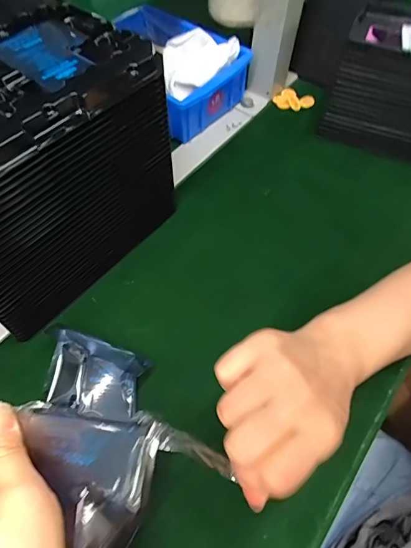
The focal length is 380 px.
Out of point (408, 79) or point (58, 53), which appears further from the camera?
point (408, 79)

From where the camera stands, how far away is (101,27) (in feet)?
1.011

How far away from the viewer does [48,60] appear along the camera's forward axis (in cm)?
28.6

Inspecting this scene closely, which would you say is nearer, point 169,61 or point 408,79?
point 408,79

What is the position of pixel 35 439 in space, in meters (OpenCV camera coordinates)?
(-0.097, 0.094, 0.214)

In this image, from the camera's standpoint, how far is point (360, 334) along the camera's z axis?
0.280 metres

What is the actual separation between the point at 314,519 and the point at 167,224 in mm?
298

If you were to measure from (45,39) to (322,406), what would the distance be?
1.112 feet

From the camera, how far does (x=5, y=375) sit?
13.39 inches

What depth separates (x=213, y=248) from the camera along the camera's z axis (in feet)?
1.380

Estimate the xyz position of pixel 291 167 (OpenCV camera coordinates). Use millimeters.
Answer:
(107, -134, 473)

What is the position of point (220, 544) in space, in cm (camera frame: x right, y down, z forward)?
(1.1, 18.9, 26.4)

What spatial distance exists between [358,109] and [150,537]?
1.561ft

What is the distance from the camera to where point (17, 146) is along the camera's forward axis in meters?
0.233

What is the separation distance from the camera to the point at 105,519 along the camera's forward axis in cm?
22.0

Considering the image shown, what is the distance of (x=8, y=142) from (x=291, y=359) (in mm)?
214

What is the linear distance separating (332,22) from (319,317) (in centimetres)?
44.6

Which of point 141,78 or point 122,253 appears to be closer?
point 141,78

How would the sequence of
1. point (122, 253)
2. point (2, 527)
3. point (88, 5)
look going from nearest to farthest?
point (2, 527)
point (122, 253)
point (88, 5)

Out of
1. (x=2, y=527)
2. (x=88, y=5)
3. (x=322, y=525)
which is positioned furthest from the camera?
(x=88, y=5)

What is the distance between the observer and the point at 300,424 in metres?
0.206

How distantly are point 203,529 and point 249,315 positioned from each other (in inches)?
8.16

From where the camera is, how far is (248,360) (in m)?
0.224
